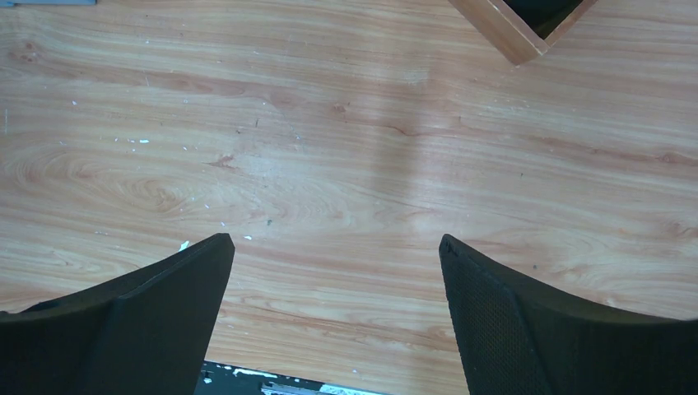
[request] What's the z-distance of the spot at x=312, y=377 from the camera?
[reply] The spot at x=312, y=377 is at a depth of 347 millimetres.
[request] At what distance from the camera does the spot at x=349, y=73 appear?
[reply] The camera sees the spot at x=349, y=73 at a depth of 286 millimetres.
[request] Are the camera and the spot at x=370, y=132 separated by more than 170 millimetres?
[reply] yes
